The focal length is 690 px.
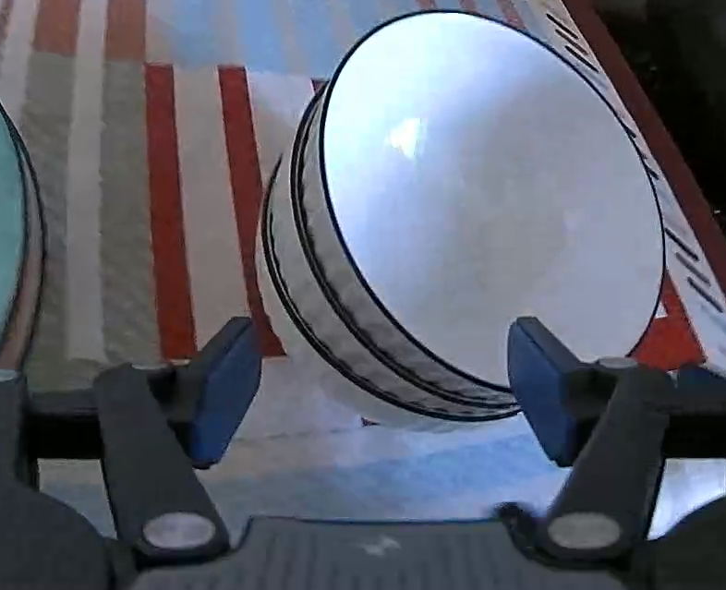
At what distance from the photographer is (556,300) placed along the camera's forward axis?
6.80 inches

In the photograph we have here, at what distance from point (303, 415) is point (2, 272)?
0.359 ft

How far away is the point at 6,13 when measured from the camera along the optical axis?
0.263 meters

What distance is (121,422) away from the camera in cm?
8.0

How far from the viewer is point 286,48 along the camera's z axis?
1.041 ft

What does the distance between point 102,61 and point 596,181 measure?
21.4cm

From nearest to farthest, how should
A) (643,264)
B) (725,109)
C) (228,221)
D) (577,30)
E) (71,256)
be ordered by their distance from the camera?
(643,264)
(71,256)
(228,221)
(725,109)
(577,30)

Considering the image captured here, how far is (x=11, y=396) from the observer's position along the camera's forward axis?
0.084m

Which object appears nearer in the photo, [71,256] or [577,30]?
[71,256]

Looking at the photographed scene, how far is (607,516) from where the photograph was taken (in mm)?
64

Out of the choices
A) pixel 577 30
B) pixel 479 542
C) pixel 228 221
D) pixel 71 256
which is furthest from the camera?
pixel 577 30

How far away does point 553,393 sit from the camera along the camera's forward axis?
104 mm

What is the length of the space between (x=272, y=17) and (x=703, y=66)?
0.905 feet

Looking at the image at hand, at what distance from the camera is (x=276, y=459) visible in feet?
0.722

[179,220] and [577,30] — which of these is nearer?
[179,220]

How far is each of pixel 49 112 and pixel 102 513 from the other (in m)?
0.158

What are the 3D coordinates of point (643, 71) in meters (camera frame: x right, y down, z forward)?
(0.200, -0.154, 0.441)

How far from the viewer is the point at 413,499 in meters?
0.230

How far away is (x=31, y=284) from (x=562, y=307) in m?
0.145

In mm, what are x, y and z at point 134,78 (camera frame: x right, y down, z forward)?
(-99, -91, 274)

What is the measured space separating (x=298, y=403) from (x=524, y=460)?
89 millimetres

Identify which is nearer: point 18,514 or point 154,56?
point 18,514

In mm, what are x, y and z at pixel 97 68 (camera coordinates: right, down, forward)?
(-116, -95, 269)
